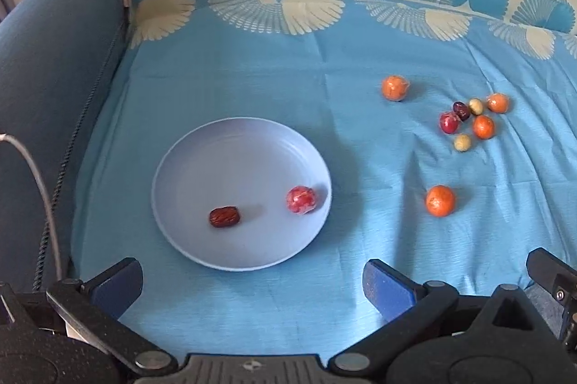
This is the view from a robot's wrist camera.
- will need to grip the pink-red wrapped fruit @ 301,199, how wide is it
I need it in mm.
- around 33 millimeters
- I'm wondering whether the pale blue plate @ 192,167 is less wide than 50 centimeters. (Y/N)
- Y
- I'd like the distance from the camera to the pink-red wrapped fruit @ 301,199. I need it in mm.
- around 345 millimeters
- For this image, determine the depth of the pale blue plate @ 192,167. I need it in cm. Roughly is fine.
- around 39 centimeters
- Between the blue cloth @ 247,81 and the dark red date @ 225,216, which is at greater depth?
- the blue cloth
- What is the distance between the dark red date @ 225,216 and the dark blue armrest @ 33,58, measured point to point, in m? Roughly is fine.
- around 0.31 meters
